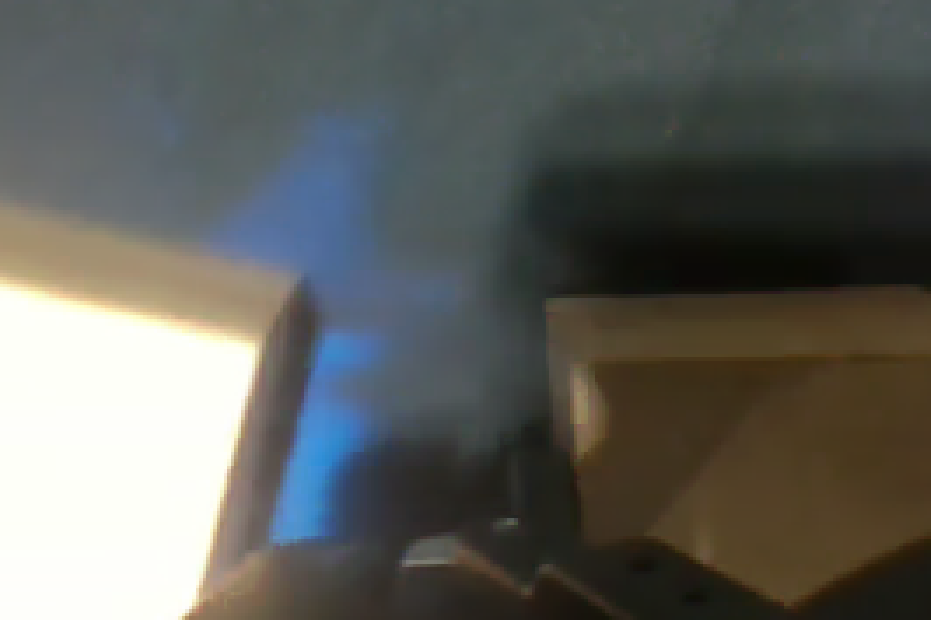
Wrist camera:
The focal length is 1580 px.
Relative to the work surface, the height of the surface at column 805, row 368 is 0.08 m.
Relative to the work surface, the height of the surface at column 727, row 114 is 0.00 m.
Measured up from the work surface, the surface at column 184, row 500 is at 0.06 m.
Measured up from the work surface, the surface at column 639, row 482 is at 0.08 m.
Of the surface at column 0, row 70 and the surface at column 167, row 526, the surface at column 167, row 526 is higher.
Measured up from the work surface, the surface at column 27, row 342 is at 0.06 m.
